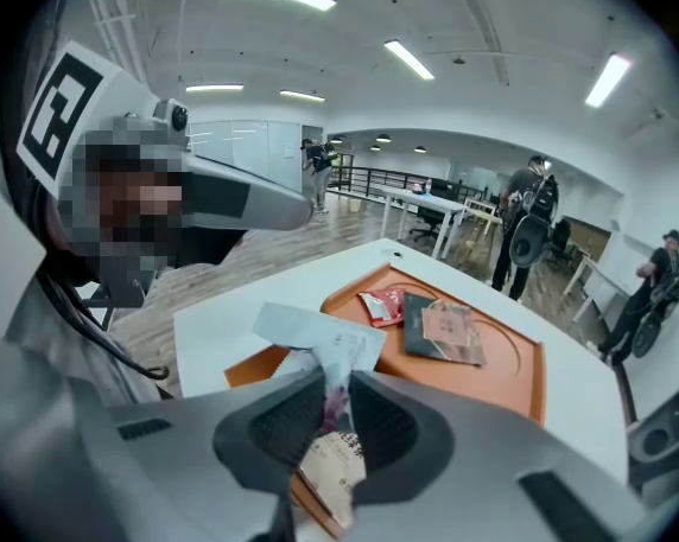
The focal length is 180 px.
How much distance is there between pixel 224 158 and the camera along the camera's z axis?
384.0 cm

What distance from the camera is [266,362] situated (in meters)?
0.155

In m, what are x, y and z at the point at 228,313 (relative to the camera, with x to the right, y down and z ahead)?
(-0.182, 0.068, 0.261)

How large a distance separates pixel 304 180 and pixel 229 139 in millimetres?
2605

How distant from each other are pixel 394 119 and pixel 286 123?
3.055m

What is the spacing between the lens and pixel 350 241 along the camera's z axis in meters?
2.540

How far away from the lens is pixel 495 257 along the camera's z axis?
241.9 centimetres

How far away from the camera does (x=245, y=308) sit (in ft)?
0.902

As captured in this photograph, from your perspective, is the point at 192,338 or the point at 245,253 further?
the point at 245,253

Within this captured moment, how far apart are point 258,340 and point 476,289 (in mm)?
460

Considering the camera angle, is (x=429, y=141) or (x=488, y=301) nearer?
(x=488, y=301)

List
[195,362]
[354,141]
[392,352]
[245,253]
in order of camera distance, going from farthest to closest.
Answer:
[354,141] → [245,253] → [195,362] → [392,352]

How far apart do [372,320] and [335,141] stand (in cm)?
677.1

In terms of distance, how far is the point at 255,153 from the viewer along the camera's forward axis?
430.9cm

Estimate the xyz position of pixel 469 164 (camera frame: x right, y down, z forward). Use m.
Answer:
(3.350, -2.830, 3.703)

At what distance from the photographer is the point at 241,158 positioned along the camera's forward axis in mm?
4125

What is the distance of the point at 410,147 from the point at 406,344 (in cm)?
608.8

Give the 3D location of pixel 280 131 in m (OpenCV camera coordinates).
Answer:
(-1.706, -4.127, 4.421)

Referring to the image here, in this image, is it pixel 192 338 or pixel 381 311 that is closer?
pixel 381 311

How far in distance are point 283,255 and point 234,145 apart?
4.201m

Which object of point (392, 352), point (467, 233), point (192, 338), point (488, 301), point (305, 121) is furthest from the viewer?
point (305, 121)

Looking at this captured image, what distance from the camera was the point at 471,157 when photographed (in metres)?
3.572

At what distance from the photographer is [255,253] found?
82.62 inches
